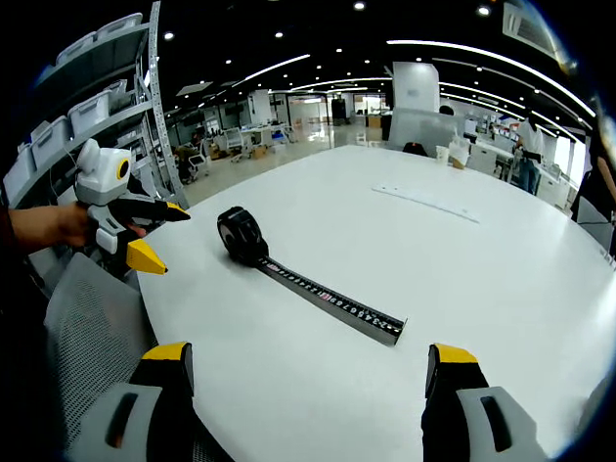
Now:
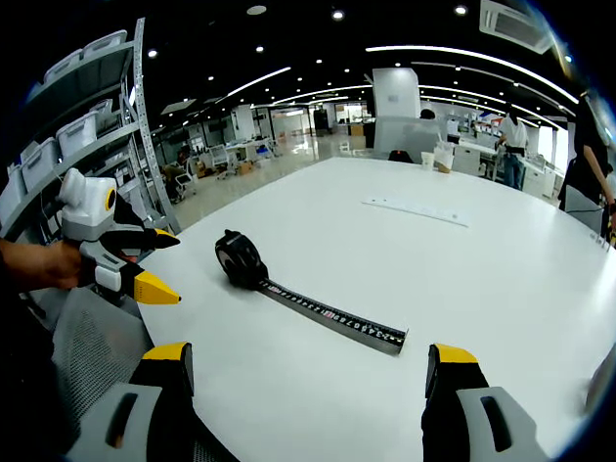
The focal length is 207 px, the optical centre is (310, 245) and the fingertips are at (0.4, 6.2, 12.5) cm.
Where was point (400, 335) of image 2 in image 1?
[398, 324]
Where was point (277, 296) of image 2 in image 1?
[275, 274]
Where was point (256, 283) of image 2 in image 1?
[255, 260]
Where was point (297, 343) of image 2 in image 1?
[291, 323]
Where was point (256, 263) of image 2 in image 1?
[257, 239]
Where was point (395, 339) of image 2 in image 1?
[393, 328]
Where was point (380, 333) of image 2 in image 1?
[377, 320]
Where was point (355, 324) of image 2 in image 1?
[352, 309]
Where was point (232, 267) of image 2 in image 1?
[232, 242]
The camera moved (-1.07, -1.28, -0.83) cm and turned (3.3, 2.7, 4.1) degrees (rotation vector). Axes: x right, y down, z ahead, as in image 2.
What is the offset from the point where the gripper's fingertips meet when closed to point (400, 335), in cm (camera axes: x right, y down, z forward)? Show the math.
Same point in image 1: (398, 324)
Lens distortion: too large to triangulate
Depth by eye ~ 20.8 cm
Right of the camera ~ 10.4 cm
Down from the camera ~ 10.4 cm
Offset = (right, down, depth) - fingertips = (10.4, 10.4, 20.8) - (0.4, 6.2, 12.5) = (10.0, 4.2, 8.3) cm
If I closed now, would that point be between the fingertips? no
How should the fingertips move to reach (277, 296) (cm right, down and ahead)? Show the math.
Same point in image 1: (275, 274)
Lens distortion: too large to triangulate
Depth by eye ~ 29.7 cm
Right of the camera ~ -4.9 cm
Down from the camera ~ 7.5 cm
Offset = (right, down, depth) - fingertips = (-4.9, 7.5, 29.7) - (0.4, 6.2, 12.5) = (-5.3, 1.3, 17.2) cm
If I closed now, would that point be between the fingertips? no
